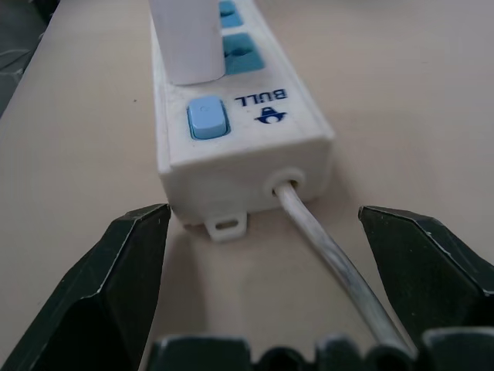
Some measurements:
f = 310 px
Tell me how far into the scene the pale blue switch sits, measured from the camera. In mm, please. -> 96 millimeters
For my lab report, what is the width of the pale blue switch? In mm, please. -> 13 millimeters
